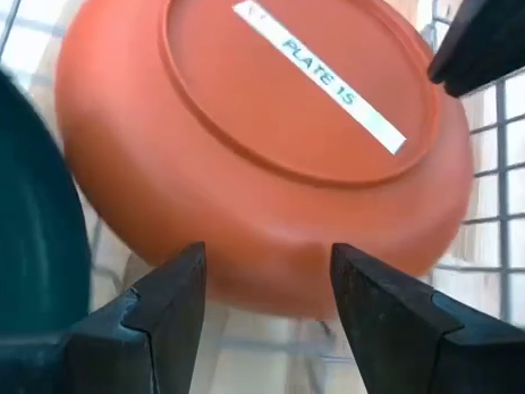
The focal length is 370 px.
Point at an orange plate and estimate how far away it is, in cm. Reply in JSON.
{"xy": [222, 156], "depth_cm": 11.7}
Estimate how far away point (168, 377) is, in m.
0.067
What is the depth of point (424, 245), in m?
0.130
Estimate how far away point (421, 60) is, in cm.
16.2
